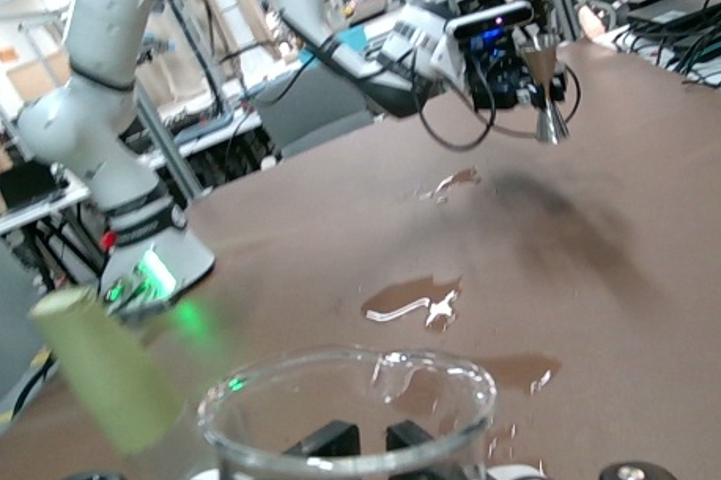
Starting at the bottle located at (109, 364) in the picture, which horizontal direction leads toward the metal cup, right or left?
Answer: right
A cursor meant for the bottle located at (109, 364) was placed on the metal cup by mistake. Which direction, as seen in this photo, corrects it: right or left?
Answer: left
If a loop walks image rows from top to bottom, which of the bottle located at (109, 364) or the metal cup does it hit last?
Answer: the bottle
